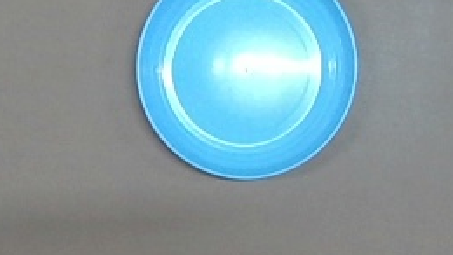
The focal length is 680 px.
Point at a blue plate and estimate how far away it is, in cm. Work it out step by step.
Location: (246, 55)
Endpoints: (136, 67), (356, 67)
Size in pixels = 356 - 136 = 220 px
True size: about 19.6 cm
Distance from the camera = focal length * true size / size in pixels = 680 * 19.6 / 220 = 60.6 cm
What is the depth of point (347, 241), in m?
0.643
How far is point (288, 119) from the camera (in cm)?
62.4
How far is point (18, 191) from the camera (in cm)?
64.9
